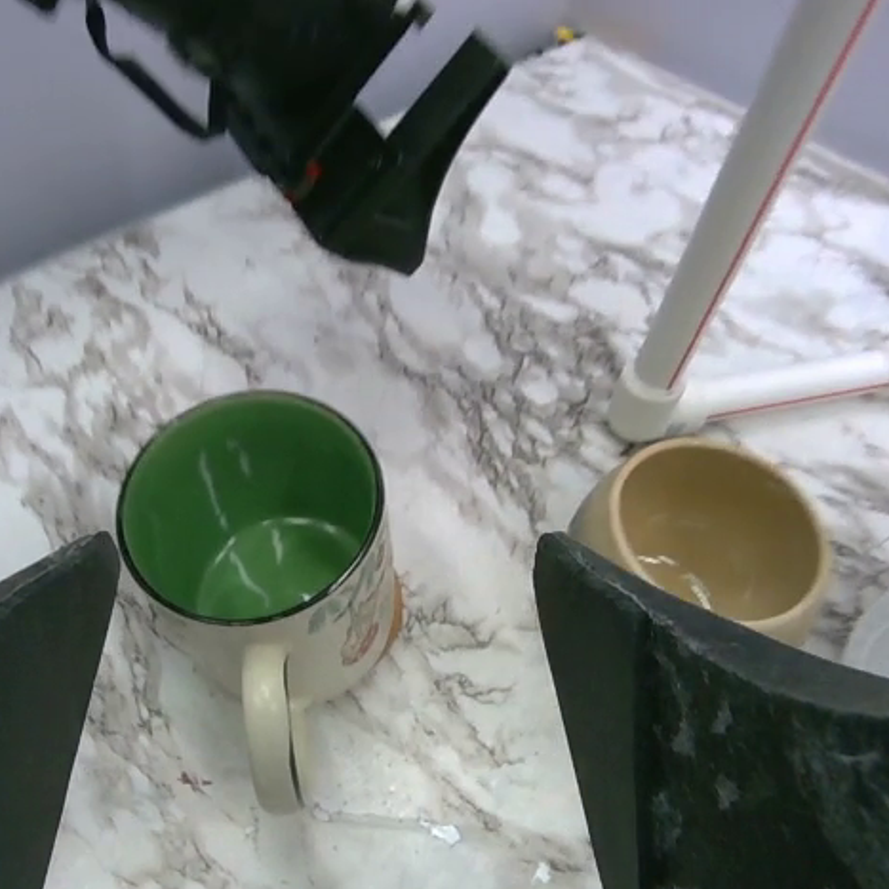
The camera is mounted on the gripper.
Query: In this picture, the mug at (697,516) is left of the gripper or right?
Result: It's right for the mug at (697,516).
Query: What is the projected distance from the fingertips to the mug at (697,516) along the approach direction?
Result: 11.3 cm more.
